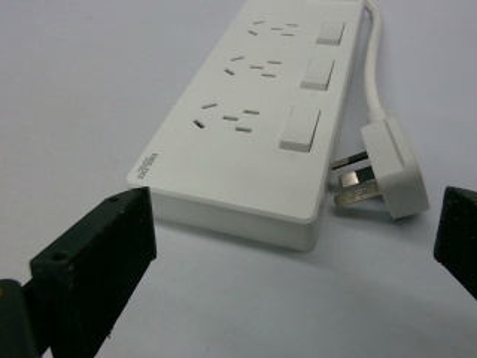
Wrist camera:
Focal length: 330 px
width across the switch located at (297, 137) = 1.3 cm.
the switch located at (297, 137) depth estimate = 14.8 cm.
